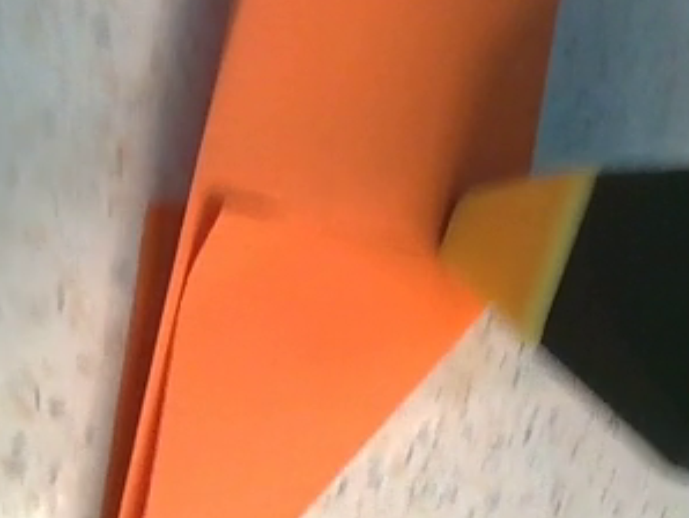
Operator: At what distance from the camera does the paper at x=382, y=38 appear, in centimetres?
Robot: 17.8
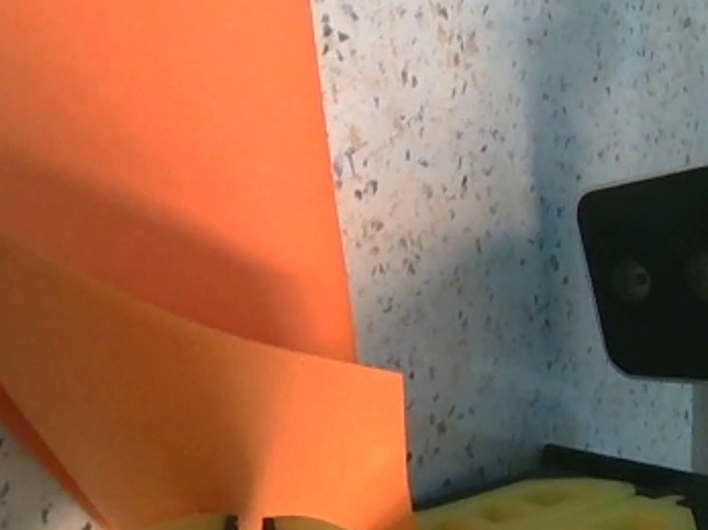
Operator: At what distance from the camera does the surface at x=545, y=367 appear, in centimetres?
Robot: 19.9
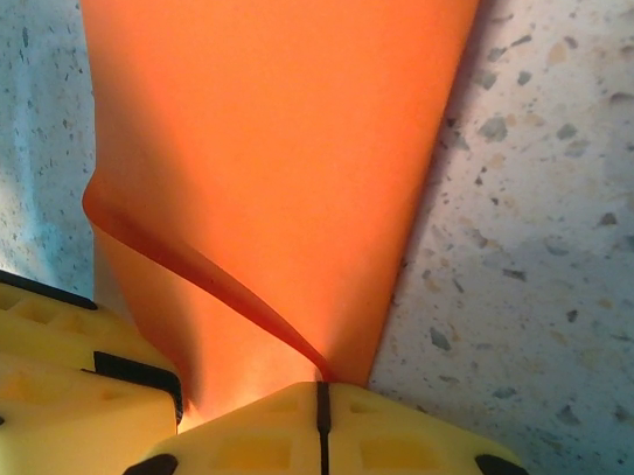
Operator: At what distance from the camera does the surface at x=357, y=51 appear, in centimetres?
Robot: 7.1
